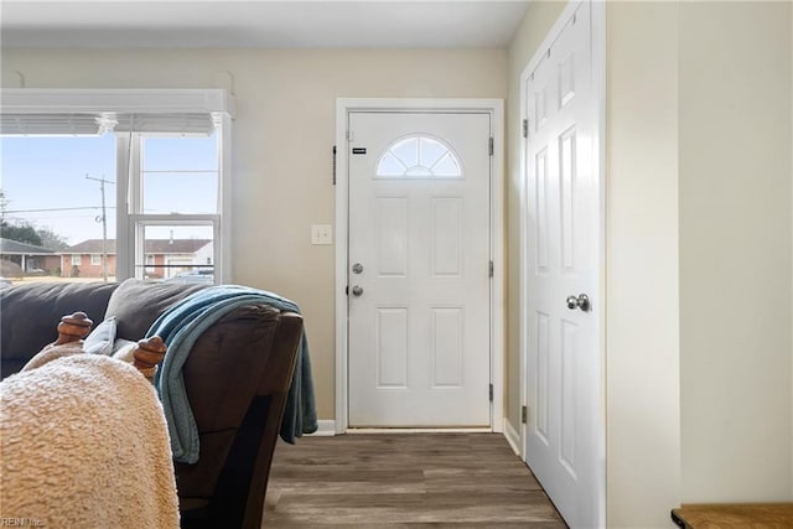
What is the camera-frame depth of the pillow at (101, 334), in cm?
144.5
